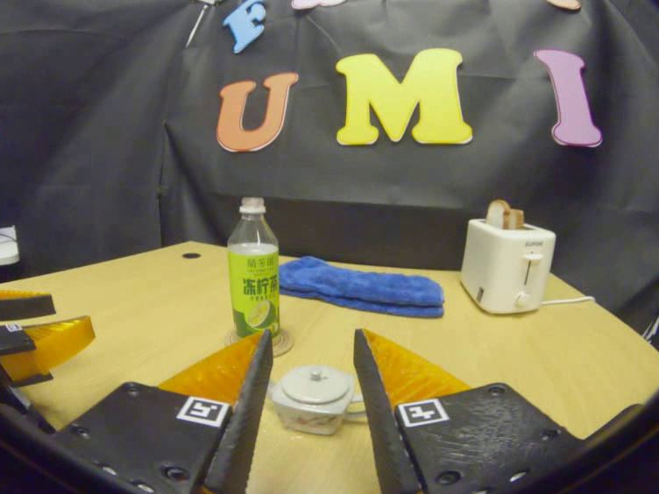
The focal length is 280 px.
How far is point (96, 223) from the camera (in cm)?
81.2
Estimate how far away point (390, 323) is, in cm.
41.0
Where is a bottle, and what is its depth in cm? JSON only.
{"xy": [254, 273], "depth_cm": 30.0}
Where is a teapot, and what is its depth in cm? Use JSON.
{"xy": [315, 396], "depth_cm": 16.5}
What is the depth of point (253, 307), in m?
0.30
